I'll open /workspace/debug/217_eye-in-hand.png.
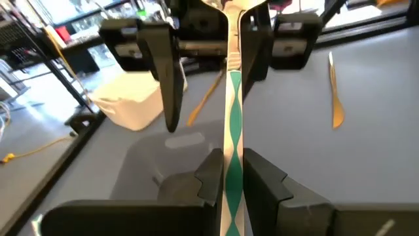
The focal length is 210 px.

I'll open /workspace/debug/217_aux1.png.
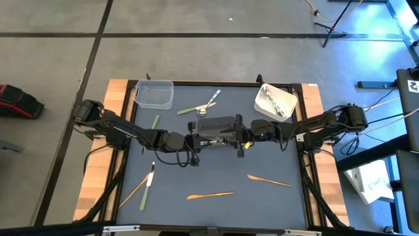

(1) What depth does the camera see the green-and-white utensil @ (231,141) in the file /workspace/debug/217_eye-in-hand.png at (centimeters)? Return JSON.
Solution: {"value_cm": 10.1}
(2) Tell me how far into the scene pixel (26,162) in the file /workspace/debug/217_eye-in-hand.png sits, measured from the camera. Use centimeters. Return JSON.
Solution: {"value_cm": 212.2}
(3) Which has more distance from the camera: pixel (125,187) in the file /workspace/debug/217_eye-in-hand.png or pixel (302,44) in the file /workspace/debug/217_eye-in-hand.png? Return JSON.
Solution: {"value": "pixel (125,187) in the file /workspace/debug/217_eye-in-hand.png"}
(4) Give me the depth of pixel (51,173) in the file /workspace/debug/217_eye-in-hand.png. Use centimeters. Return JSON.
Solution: {"value_cm": 40.3}
